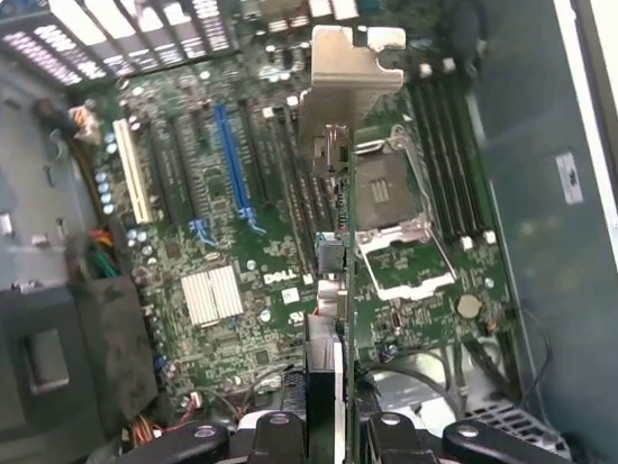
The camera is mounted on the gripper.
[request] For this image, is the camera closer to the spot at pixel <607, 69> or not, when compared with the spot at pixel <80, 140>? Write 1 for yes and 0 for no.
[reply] 1
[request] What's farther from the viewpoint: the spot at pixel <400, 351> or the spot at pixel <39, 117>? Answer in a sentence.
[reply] The spot at pixel <400, 351> is deeper.
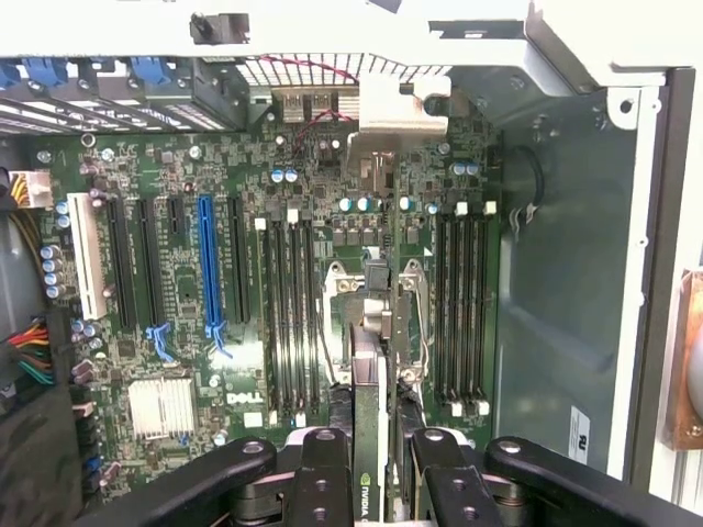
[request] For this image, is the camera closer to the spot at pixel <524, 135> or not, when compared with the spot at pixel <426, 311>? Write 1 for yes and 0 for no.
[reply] 1
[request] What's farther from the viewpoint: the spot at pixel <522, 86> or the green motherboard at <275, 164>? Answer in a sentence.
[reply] The green motherboard at <275, 164> is deeper.
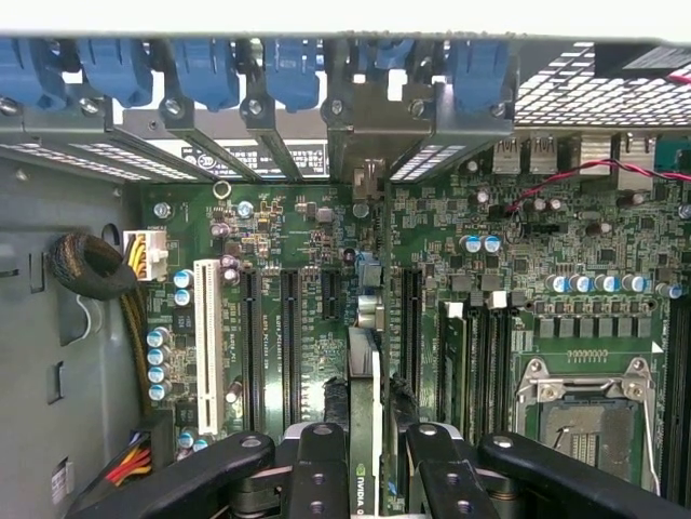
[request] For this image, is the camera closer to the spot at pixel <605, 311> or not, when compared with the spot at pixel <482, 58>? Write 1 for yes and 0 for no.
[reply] 0
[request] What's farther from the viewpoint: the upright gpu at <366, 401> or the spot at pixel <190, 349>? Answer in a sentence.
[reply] The spot at pixel <190, 349> is deeper.
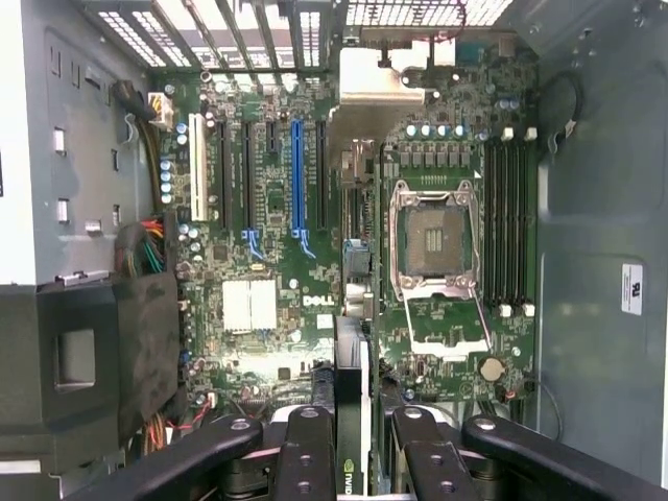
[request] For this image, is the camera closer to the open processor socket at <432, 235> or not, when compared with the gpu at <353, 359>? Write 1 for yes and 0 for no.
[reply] 0
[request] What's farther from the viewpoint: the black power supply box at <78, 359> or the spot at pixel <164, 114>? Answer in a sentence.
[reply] The spot at pixel <164, 114> is deeper.
